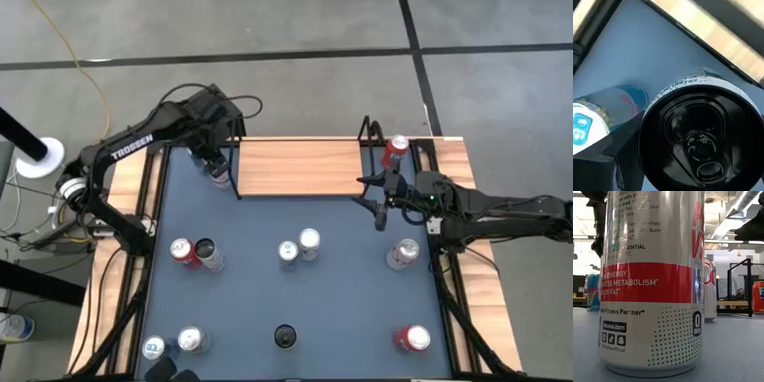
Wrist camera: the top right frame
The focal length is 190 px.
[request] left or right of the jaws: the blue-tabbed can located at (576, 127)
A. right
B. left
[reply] B. left
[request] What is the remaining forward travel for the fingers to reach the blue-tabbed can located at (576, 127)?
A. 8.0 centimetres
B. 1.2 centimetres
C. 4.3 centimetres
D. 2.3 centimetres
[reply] D. 2.3 centimetres
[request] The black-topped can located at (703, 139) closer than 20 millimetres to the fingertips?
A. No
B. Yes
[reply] A. No
